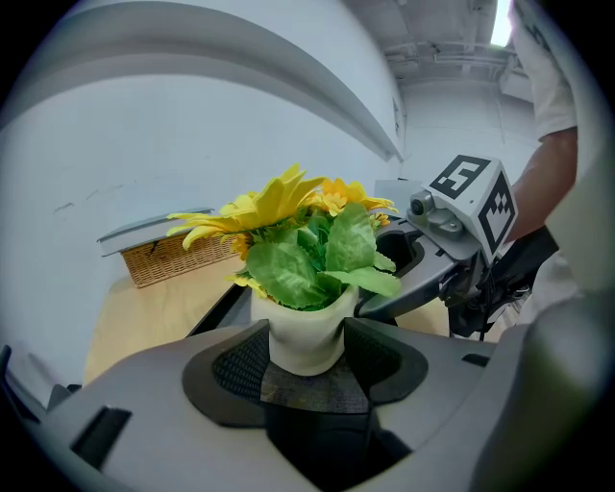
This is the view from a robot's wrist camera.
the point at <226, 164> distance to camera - 39.7 cm.
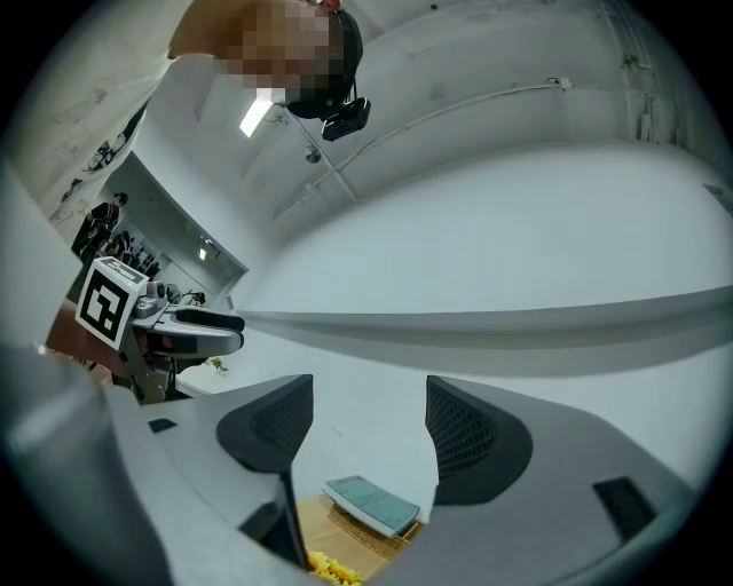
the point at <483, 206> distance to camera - 70.2 cm.
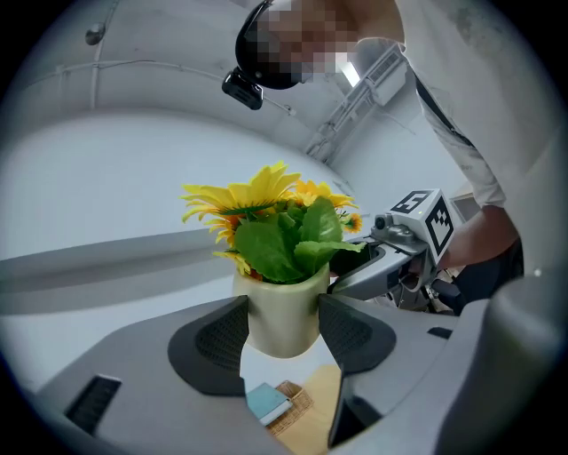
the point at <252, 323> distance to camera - 9.4 cm.
